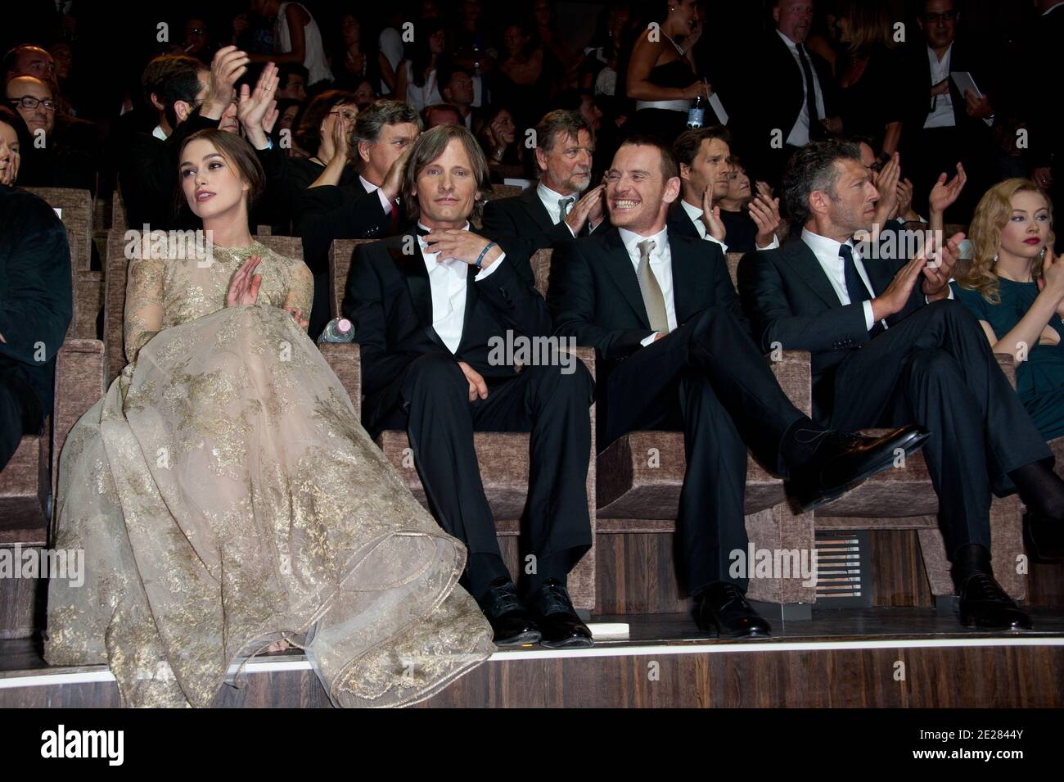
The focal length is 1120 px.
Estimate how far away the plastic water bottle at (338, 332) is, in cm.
227.0
